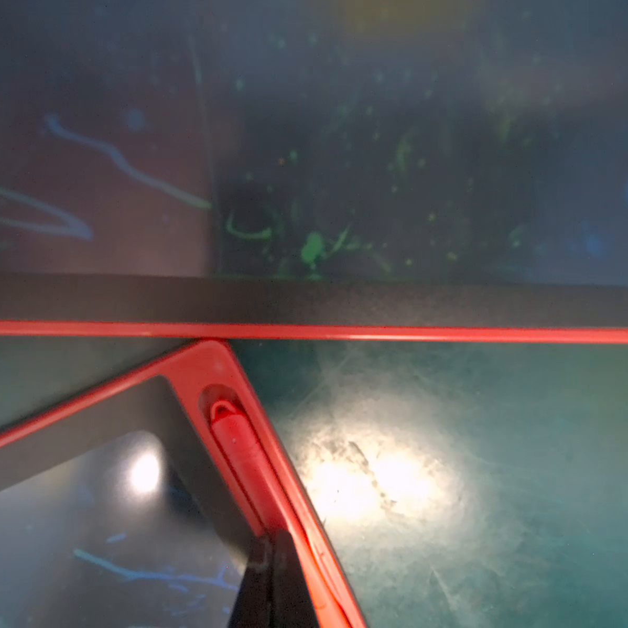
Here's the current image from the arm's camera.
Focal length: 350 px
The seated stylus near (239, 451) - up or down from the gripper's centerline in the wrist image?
up
